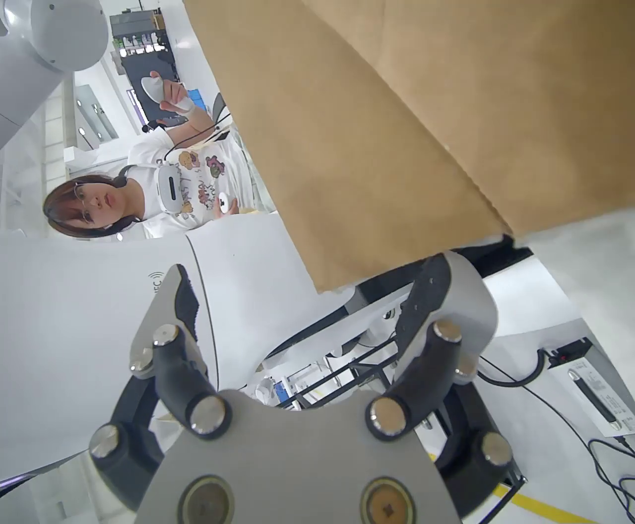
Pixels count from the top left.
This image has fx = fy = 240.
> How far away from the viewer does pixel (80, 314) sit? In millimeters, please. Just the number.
205
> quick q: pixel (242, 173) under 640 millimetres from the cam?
No
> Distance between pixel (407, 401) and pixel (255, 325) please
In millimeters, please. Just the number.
221
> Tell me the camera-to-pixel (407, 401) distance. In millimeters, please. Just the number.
60
